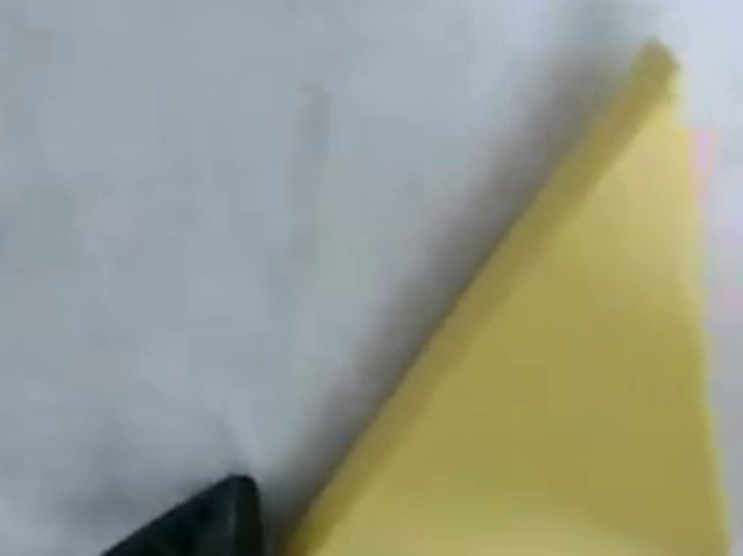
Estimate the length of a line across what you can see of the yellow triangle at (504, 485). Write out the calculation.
Real span ≈ 4.0 cm
Opposite edges: (312, 504), (718, 464)
Apparent span = √((718 − 312)² + (504 − 464)²) = 408 px
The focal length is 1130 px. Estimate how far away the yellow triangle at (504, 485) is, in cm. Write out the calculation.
Depth = focal length × real span ÷ apparent span = 1130 × 4.0 ÷ 408 = 11.1 cm
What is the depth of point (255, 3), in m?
0.09
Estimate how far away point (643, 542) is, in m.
0.11
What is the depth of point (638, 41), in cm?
9.4
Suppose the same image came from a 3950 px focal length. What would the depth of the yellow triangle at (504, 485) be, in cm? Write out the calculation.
Depth = focal length × real span ÷ apparent span = 3950 × 4.0 ÷ 408 = 38.7 cm
